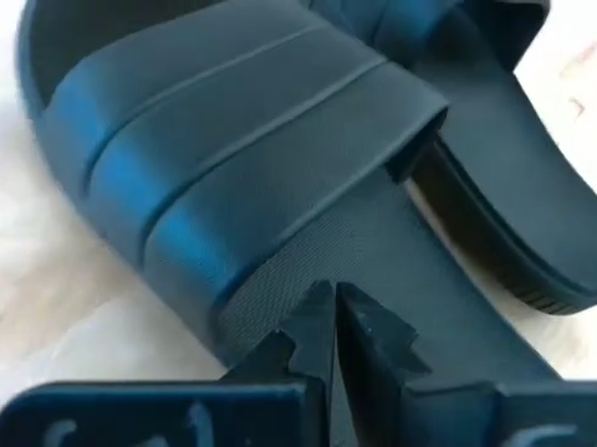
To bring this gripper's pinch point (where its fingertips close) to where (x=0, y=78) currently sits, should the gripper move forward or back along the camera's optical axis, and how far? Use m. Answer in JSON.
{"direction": "forward", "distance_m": 0.034}

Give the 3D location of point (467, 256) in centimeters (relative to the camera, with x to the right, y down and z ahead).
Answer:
(8.4, 1.6, 20.0)

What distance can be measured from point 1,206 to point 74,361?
0.181 ft

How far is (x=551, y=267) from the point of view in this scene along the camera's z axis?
0.609ft

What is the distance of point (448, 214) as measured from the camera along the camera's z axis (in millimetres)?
197

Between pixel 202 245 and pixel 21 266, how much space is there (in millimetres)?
71

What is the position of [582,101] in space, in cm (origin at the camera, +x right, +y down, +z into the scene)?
(22.1, -9.5, 31.1)

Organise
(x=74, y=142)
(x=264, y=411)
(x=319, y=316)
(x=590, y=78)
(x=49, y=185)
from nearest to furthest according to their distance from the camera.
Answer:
(x=264, y=411), (x=319, y=316), (x=74, y=142), (x=49, y=185), (x=590, y=78)

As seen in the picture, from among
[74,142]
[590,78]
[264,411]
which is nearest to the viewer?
[264,411]

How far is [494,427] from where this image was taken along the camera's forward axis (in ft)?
0.117

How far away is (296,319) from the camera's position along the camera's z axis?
7.9cm

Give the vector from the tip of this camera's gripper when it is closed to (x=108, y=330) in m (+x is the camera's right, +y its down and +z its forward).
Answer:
(-0.070, 0.014, 0.017)

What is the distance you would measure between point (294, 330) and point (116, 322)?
0.261 ft

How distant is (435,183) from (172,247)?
13.8cm

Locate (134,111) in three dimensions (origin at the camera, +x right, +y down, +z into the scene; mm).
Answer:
(-42, -29, 103)

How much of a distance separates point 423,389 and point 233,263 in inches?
2.04

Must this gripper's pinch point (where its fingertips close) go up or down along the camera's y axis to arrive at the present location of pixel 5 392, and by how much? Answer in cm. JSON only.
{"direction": "down", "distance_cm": 2.7}

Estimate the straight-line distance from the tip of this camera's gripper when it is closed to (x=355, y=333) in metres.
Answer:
0.029

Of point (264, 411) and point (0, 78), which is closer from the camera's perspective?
point (264, 411)

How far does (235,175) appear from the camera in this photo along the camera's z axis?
0.101m

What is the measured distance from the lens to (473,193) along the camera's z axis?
183 mm

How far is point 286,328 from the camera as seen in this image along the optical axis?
75mm

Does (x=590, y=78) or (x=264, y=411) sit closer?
(x=264, y=411)

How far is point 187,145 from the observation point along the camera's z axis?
101mm

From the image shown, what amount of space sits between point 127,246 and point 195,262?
22 millimetres

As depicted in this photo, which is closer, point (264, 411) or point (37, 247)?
point (264, 411)

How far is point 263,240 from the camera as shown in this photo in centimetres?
9.5
